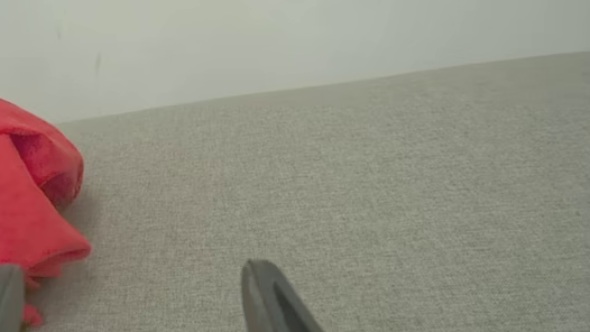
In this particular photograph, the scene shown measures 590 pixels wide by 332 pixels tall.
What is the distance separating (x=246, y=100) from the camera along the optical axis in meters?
0.447

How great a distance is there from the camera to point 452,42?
629 millimetres

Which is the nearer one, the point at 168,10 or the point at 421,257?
the point at 421,257

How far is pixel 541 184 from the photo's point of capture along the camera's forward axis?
306 millimetres

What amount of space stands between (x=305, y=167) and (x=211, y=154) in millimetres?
62

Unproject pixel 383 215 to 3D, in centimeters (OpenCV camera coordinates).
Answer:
(4.1, 2.5, 28.2)

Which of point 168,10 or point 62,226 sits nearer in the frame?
point 62,226

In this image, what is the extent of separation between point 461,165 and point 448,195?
33 millimetres

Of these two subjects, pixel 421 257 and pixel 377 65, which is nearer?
pixel 421 257

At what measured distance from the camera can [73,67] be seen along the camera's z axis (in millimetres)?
578

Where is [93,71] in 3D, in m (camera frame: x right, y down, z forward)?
(-0.213, -0.105, 0.583)

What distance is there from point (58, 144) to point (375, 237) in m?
0.150

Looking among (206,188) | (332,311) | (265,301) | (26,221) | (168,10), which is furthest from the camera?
(168,10)

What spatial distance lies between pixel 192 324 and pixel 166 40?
42.6cm

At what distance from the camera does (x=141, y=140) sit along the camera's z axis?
14.76 inches

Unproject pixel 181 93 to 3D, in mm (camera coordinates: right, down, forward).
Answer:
(-122, -80, 607)

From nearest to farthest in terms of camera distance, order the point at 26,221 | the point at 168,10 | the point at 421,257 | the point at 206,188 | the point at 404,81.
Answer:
the point at 26,221, the point at 421,257, the point at 206,188, the point at 404,81, the point at 168,10

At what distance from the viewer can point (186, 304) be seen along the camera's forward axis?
0.227 meters

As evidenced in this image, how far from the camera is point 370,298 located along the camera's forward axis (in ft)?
0.761

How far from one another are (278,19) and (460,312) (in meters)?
0.425

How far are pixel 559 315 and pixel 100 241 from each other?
19.9 centimetres

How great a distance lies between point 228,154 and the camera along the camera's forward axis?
348mm

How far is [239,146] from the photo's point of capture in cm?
35.7
